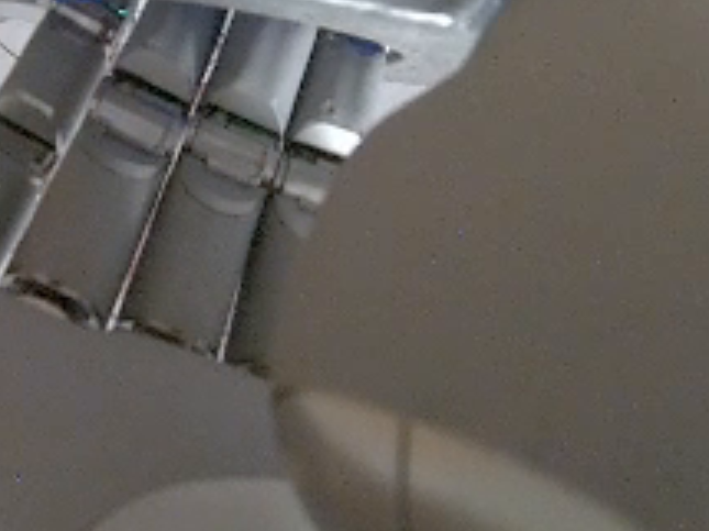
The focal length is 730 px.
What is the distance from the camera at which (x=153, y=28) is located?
11.2cm

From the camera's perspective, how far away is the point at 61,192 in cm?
10.1

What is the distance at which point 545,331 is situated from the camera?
0.182ft

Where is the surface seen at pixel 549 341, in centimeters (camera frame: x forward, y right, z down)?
(5.5, 1.2, 0.4)

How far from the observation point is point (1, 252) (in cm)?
9.5

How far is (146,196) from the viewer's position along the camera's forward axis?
107mm

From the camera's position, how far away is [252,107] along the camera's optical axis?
0.387 ft

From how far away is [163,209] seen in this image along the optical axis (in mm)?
109

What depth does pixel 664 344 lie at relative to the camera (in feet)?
0.180

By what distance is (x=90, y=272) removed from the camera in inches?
3.84
